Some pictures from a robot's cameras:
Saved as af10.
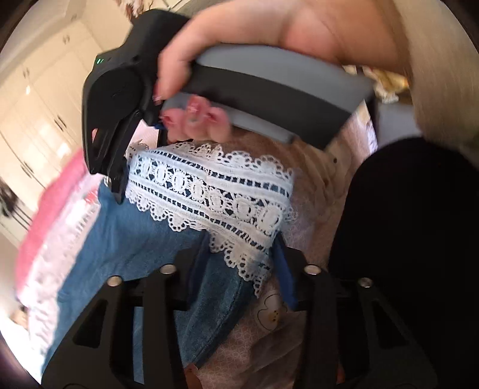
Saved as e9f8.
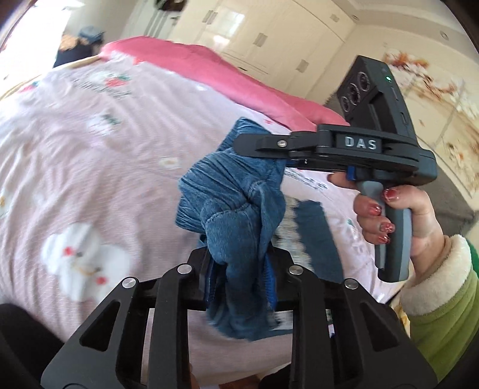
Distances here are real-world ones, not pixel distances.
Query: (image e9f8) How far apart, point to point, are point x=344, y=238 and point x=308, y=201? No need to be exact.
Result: approximately 0.15 metres
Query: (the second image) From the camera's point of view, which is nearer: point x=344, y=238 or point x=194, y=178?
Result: point x=194, y=178
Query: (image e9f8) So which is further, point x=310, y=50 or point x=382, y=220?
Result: point x=310, y=50
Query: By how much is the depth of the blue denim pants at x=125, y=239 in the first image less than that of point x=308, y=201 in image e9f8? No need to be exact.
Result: 0.19 metres
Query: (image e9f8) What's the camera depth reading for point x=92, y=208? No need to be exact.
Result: approximately 0.15 metres
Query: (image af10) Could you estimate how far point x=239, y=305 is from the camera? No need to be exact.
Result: approximately 0.09 metres
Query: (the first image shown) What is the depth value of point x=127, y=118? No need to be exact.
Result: approximately 0.09 metres
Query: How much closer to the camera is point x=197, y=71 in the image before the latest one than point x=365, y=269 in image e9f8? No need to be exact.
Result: 0.25 metres
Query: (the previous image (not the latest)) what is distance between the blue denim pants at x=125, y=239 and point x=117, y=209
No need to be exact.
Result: approximately 0.04 metres
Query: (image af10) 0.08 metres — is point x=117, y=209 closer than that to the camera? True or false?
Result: false
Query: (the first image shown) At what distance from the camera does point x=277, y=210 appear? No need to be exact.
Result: approximately 0.10 metres
